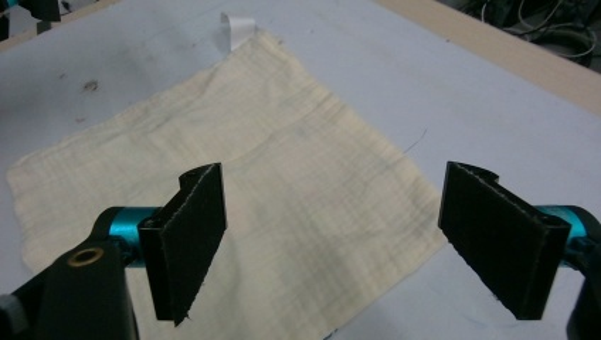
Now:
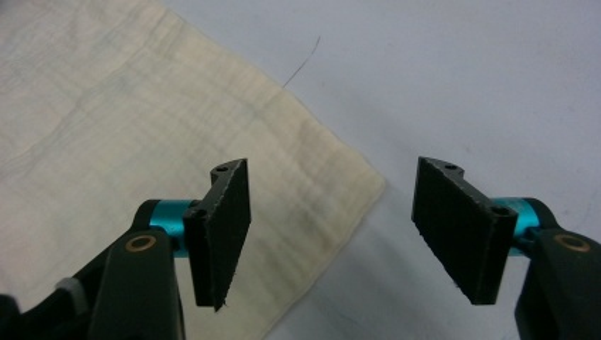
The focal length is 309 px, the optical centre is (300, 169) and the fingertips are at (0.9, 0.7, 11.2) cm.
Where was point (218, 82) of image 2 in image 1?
[363, 143]
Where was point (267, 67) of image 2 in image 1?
[393, 141]
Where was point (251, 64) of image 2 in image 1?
[384, 137]
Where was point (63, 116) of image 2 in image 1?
[259, 143]
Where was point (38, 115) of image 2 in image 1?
[244, 139]
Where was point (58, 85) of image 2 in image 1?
[258, 124]
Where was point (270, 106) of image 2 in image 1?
[396, 164]
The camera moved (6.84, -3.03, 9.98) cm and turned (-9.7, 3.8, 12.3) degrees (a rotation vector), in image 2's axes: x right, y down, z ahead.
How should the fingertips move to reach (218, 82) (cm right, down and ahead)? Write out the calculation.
In image 1: (363, 143)
Lens distortion: small
Corrected for the turn = (363, 143) rotated by (9.7, -3.8, -12.3) degrees = (331, 79)
Shift in x = 331 - 218 = 113 px
Pixels from centre = 331 - 300 = 31 px
Depth = (focal length · move right - pixels from centre · move ahead) / shift = (309 · 6.84 - 31 · 9.98) / 113 = (2113.56 - 309.38) / 113 = 1804.18 / 113 = 16.0 cm
Right of the camera = (x - centre x) · depth / focal length = (218 - 300) · 16.0 / 309 = -4.2 cm
Down from the camera = (y - centre y) · depth / focal length = (82 - 169) · 16.0 / 309 = -4.5 cm
From the fingertips = (right, down, depth) - fingertips = (-4.2, -4.5, 16.0) - (0.9, 0.7, 11.2) = (-5.1, -5.2, 4.8) cm
Between the fingers? no
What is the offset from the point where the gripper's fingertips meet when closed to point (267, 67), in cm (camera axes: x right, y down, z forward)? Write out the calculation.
In image 1: (393, 141)
Lens distortion: small
Corrected for the turn = (393, 141) rotated by (9.7, -3.8, -12.3) degrees = (360, 71)
Shift in x = 360 - 267 = 93 px
Pixels from centre = 360 - 300 = 60 px
Depth = (focal length · move right - pixels from centre · move ahead) / shift = (309 · 6.84 - 60 · 9.98) / 93 = (2113.56 - 598.8) / 93 = 1514.76 / 93 = 16.3 cm
Right of the camera = (x - centre x) · depth / focal length = (267 - 300) · 16.3 / 309 = -1.7 cm
Down from the camera = (y - centre y) · depth / focal length = (67 - 169) · 16.3 / 309 = -5.4 cm
From the fingertips = (right, down, depth) - fingertips = (-1.7, -5.4, 16.3) - (0.9, 0.7, 11.2) = (-2.6, -6.1, 5.1) cm
Between the fingers? no
